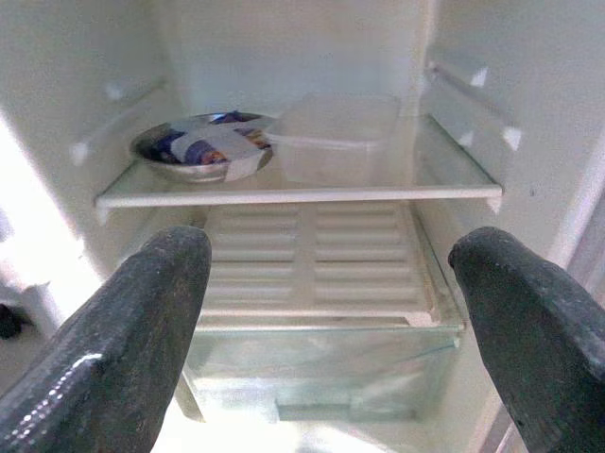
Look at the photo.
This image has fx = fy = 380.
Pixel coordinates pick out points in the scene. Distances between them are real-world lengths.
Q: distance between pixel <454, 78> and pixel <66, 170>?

16.6 inches

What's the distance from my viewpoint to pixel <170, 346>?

3.0 inches

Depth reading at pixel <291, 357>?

20.3 inches

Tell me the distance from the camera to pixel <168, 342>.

2.9 inches

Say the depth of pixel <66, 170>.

12.9 inches

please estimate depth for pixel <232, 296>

18.6 inches

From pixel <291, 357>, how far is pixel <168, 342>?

18.5 inches

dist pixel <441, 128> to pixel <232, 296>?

13.4 inches

